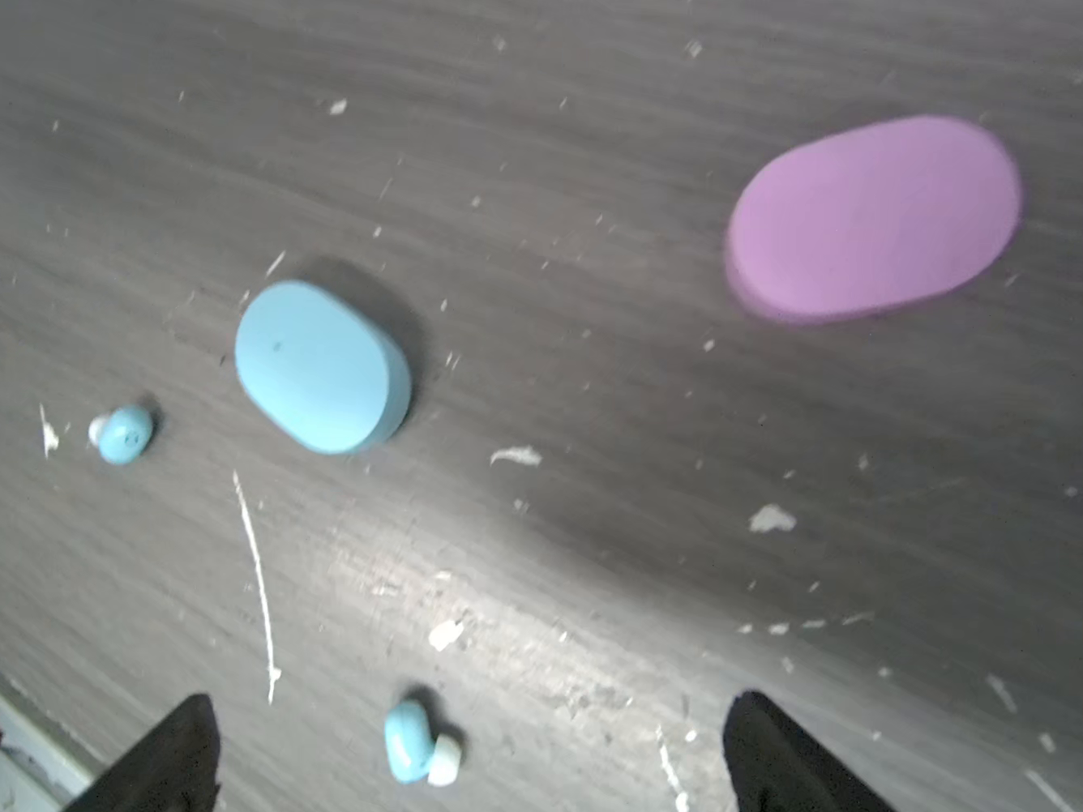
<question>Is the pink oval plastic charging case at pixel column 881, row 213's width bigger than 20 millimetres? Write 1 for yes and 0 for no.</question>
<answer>1</answer>
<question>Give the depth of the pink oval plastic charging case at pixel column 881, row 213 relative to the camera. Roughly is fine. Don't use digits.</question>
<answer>One hundred twenty-seven millimetres</answer>
